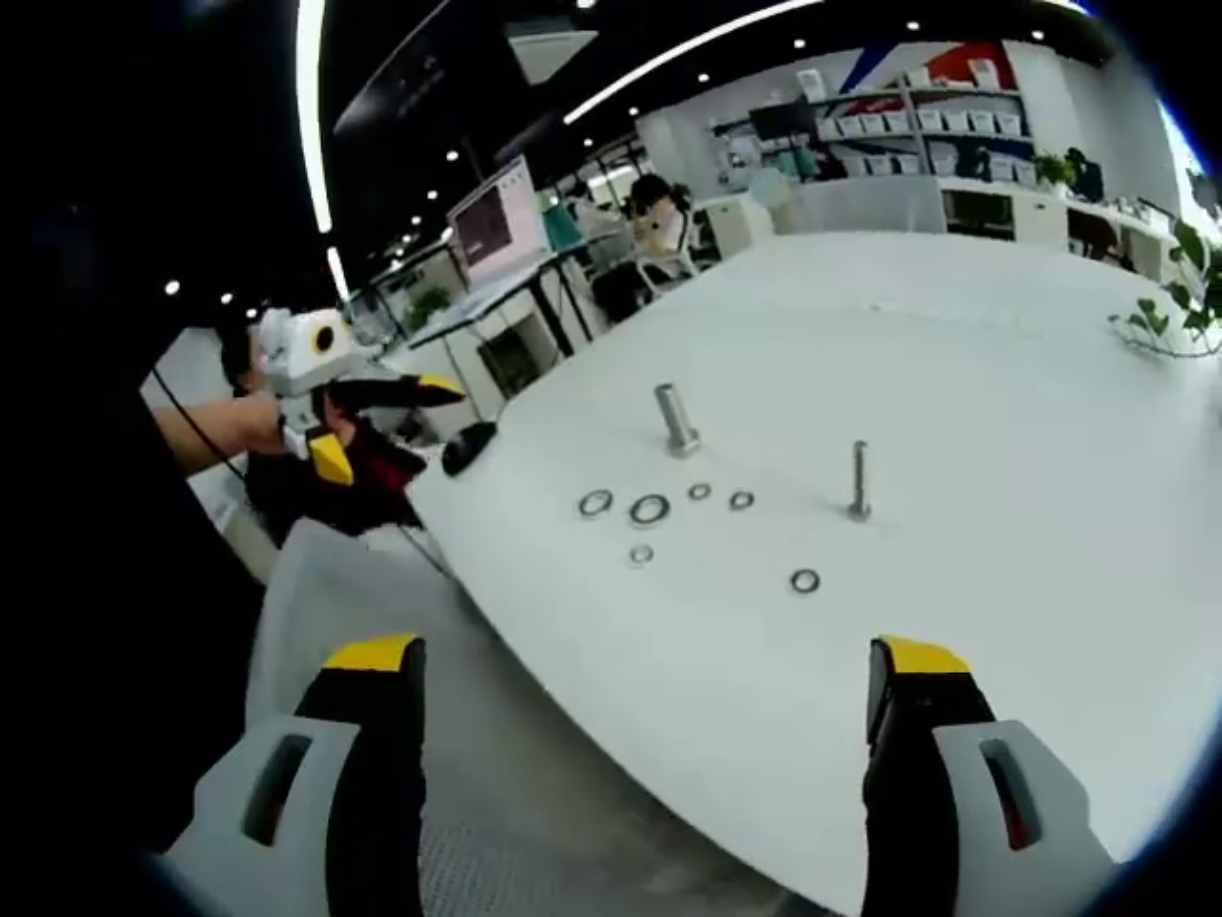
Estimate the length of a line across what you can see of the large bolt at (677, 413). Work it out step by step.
True size ≈ 6.6 cm
Edge pixels: (670, 384), (687, 455)
Apparent size = √((687 − 670)² + (455 − 384)²) = 73 px
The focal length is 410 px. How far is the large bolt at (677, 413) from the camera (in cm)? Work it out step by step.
Depth = focal length × true size ÷ apparent size = 410 × 6.6 ÷ 73 = 37.1 cm
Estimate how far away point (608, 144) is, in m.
3.225
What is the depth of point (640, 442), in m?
0.406
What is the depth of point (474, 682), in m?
0.247
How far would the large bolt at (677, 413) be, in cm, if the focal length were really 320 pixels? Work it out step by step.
Depth = focal length × true size ÷ apparent size = 320 × 6.6 ÷ 73 = 28.9 cm
